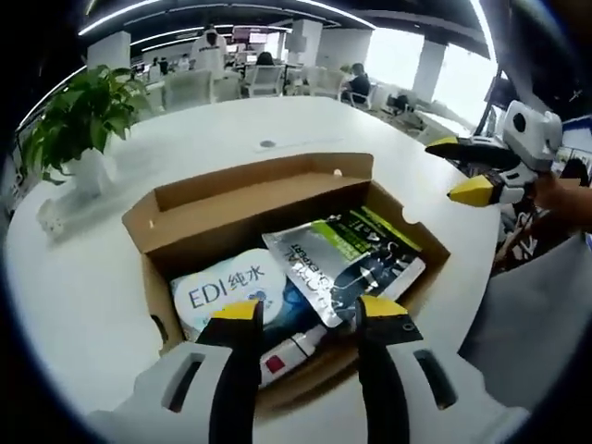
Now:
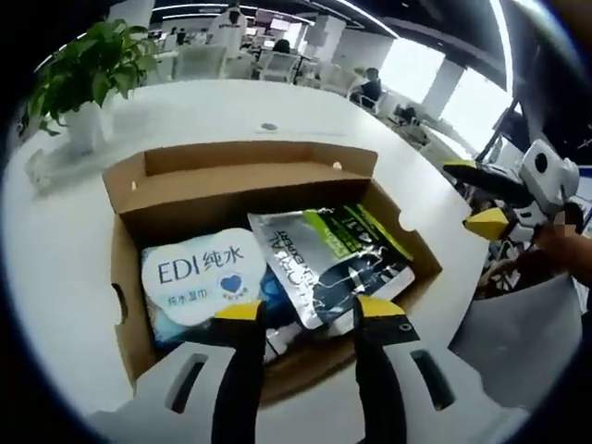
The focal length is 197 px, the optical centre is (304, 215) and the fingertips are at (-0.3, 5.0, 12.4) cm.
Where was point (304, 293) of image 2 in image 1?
[323, 297]
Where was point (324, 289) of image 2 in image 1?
[339, 290]
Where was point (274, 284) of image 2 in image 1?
[295, 293]
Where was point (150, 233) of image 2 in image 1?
[176, 265]
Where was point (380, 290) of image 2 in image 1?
[392, 285]
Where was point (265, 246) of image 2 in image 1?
[282, 260]
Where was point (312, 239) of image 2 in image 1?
[323, 247]
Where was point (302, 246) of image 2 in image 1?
[315, 255]
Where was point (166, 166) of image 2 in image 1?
[177, 200]
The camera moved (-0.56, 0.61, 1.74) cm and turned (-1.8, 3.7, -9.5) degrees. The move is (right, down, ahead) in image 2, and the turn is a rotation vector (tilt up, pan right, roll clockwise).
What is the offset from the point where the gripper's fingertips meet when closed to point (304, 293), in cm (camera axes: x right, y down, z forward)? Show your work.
Same point in image 1: (323, 297)
Lens distortion: small
Without the rotation = (323, 297) rotated by (1.8, -3.7, 9.5) degrees = (297, 291)
Disparity in x = 297 − 304 = -7 px, too small to triangulate
Estimated depth ≈ 14.1 cm
Right of the camera ≈ 0.0 cm
Down from the camera ≈ 5.9 cm
From the fingertips = (right, down, depth) − fingertips = (0.0, 5.9, 14.1) − (-0.3, 5.0, 12.4) = (0.3, 0.9, 1.7) cm
Would closing now pinch that exact spot? no
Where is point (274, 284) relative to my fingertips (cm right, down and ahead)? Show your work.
Same point in image 1: (295, 293)
Lens distortion: small
Without the rotation = (295, 293) rotated by (1.8, -3.7, 9.5) degrees = (270, 283)
Disparity in x = 270 − 274 = -4 px, too small to triangulate
Estimated depth ≈ 15.5 cm
Right of the camera ≈ -2.5 cm
Down from the camera ≈ 5.7 cm
From the fingertips = (right, down, depth) − fingertips = (-2.5, 5.7, 15.5) − (-0.3, 5.0, 12.4) = (-2.2, 0.7, 3.1) cm
Would closing now pinch that exact spot? no
